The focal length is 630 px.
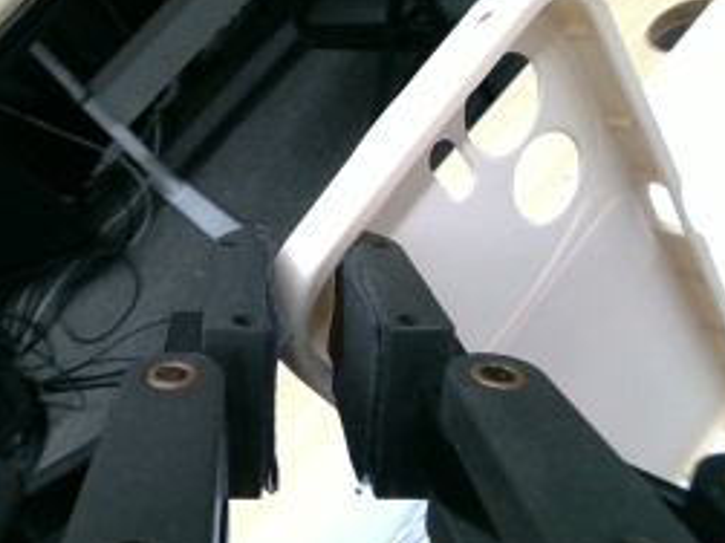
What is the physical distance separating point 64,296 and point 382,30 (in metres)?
1.180

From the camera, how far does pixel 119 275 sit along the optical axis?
1.581 meters

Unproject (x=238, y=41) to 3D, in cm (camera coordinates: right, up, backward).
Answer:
(-40.0, 73.5, -197.9)

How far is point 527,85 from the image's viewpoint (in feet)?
1.569

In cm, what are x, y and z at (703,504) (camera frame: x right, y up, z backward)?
(3.2, -2.3, -6.6)

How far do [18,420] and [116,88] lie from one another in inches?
32.06

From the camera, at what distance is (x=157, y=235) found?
5.262 ft

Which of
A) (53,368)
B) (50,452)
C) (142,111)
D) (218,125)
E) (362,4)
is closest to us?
(362,4)

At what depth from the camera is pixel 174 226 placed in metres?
1.592

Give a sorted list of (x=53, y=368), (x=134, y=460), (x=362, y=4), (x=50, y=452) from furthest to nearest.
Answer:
1. (x=53, y=368)
2. (x=50, y=452)
3. (x=362, y=4)
4. (x=134, y=460)

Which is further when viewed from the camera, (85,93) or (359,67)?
(359,67)

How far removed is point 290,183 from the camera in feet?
4.919

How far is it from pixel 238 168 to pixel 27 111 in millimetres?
568

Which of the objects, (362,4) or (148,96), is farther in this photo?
(148,96)

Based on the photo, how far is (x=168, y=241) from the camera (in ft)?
5.165

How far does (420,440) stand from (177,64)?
1.620 meters

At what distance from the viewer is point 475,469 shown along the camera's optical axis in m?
0.069

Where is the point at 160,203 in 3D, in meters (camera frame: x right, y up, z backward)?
(-0.561, 0.189, -1.680)

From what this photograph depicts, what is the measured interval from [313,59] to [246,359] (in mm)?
1768

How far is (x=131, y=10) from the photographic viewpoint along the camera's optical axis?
1530 mm

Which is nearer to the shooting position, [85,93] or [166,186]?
[85,93]

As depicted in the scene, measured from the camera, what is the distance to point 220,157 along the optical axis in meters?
1.676

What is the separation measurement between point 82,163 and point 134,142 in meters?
0.355
